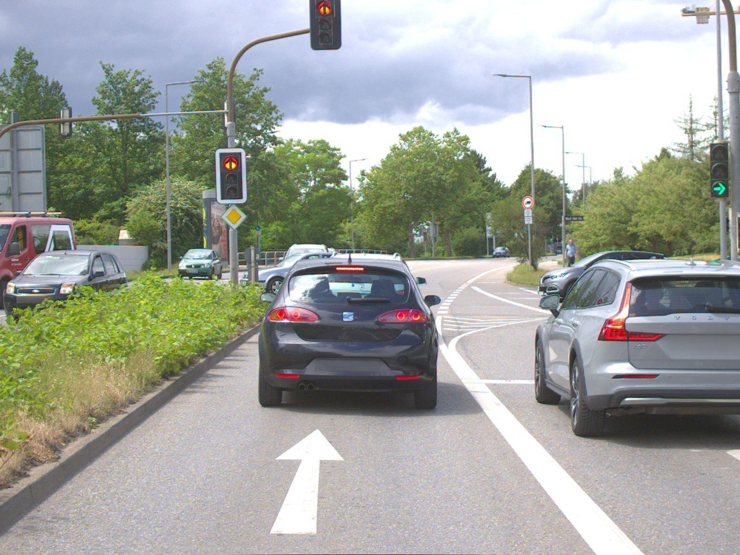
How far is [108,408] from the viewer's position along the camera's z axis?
12849mm

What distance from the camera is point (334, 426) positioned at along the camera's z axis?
13.9 m

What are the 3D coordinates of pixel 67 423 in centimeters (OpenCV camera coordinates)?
(-224, 107, 1170)

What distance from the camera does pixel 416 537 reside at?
8.72 meters

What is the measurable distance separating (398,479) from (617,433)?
7.69 ft

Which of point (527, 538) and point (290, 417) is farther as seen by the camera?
point (290, 417)

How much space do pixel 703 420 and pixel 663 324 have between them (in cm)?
87

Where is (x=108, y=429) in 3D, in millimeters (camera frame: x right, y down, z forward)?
(-2038, 1177, 12339)

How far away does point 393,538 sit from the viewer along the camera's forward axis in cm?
864

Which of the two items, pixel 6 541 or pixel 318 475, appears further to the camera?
pixel 318 475

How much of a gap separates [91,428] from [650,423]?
4428 millimetres

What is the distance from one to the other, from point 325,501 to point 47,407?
287 centimetres

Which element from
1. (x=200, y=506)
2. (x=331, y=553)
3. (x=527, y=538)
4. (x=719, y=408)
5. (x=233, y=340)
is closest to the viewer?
(x=331, y=553)

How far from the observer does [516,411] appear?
15.7 meters

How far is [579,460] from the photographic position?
12002mm

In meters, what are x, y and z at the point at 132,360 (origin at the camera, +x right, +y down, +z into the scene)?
(-2.27, 0.79, 15.16)

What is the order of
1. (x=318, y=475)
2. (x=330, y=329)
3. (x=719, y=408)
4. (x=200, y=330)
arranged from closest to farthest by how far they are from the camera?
(x=318, y=475) < (x=719, y=408) < (x=330, y=329) < (x=200, y=330)

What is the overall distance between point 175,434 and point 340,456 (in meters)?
1.92

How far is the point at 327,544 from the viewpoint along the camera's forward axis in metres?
8.43

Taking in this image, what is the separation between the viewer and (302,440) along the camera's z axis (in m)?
13.1

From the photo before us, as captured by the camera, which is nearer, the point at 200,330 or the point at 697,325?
the point at 697,325

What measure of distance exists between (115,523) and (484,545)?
213 centimetres

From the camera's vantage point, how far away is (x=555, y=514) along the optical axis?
949cm
